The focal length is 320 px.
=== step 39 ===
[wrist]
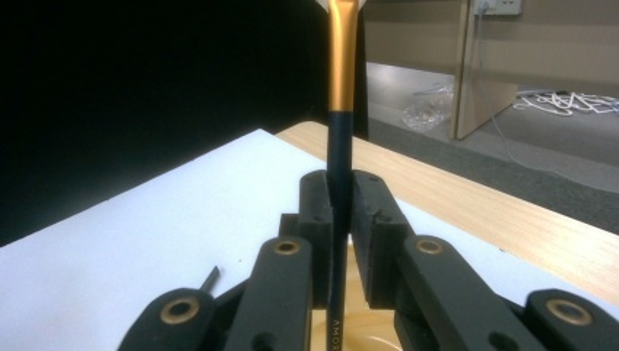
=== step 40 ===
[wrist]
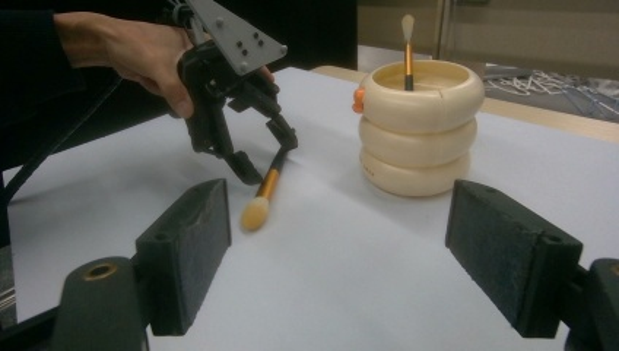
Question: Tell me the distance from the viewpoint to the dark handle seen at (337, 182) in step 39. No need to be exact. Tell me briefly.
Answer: Roughly 9 centimetres from the viewpoint.

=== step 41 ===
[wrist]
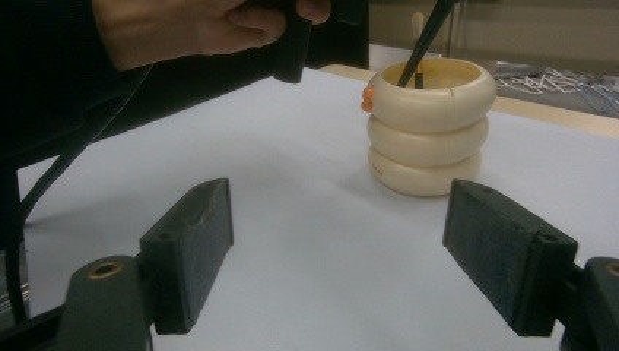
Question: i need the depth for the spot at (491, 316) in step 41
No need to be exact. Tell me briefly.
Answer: Close to 19 centimetres.

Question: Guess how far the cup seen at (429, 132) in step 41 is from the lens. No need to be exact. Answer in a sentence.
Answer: It's 24 centimetres away.

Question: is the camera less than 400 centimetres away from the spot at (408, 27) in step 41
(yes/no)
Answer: Yes.

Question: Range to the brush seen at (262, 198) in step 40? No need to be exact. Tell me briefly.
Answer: 29 centimetres or so.

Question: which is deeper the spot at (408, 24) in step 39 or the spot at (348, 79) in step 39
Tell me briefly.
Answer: The spot at (408, 24) in step 39, I'd say.

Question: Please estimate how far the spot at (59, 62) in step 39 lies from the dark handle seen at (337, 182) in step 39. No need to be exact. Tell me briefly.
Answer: ~49 centimetres

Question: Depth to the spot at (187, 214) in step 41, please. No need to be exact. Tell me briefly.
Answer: 7 centimetres from the camera.

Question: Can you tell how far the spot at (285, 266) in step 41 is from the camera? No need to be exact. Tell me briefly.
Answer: Roughly 24 centimetres from the viewpoint.

